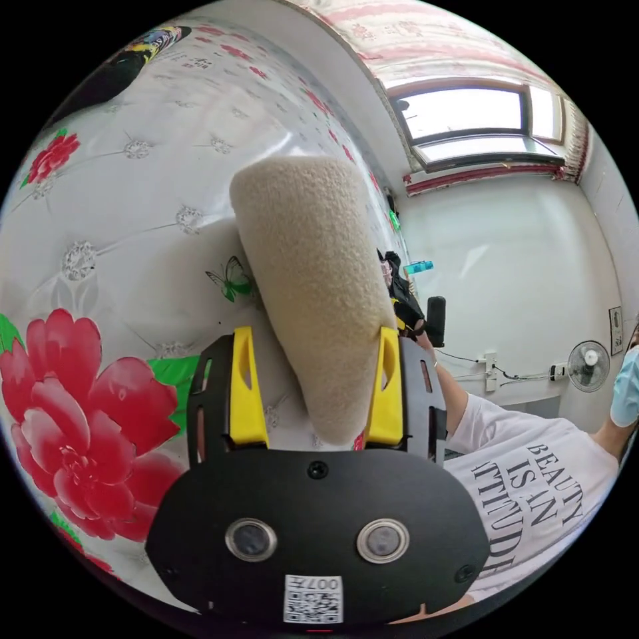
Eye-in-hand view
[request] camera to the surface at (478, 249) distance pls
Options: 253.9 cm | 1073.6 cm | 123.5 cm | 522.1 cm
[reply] 123.5 cm
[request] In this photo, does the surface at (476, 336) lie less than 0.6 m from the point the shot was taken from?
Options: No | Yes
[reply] No
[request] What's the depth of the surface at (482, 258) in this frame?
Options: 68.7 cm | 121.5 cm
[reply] 121.5 cm
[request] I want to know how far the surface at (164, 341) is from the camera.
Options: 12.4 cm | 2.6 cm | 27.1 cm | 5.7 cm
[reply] 12.4 cm
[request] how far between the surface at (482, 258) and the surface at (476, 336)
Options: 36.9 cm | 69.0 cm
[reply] 69.0 cm
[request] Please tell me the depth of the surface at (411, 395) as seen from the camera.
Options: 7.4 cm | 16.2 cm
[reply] 7.4 cm
